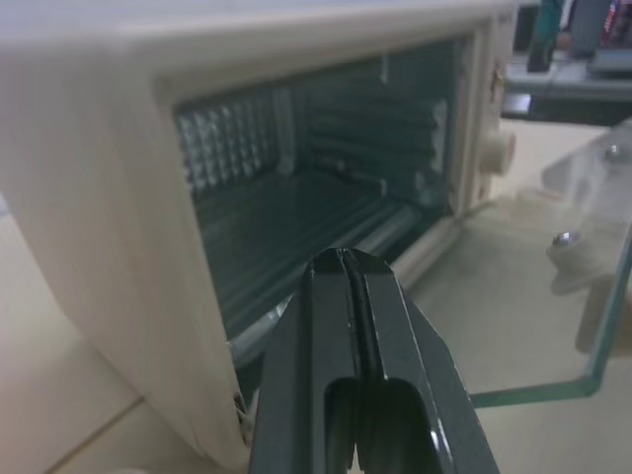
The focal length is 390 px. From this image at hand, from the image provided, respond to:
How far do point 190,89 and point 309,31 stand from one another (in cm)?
4.4

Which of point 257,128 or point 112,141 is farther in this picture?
point 257,128

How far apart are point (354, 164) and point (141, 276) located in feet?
0.951

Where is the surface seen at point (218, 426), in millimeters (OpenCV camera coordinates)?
(-39, 75, 154)

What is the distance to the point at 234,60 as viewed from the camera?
107 mm

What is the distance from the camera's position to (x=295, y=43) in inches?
4.72

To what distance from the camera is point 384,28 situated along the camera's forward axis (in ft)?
0.481

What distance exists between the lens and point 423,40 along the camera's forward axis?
18.3cm

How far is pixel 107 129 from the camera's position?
0.313 feet

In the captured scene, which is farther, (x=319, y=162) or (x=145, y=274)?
(x=319, y=162)

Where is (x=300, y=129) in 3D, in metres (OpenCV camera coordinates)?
(-0.016, -0.114, 0.408)

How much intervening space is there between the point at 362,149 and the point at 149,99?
29.1 centimetres

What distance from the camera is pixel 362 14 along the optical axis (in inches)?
5.28

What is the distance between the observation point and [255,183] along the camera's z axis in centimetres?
40.2

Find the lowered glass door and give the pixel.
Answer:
[553,297]

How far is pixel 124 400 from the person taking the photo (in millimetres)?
234

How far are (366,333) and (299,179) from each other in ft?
1.159

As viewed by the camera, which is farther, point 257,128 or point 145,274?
point 257,128
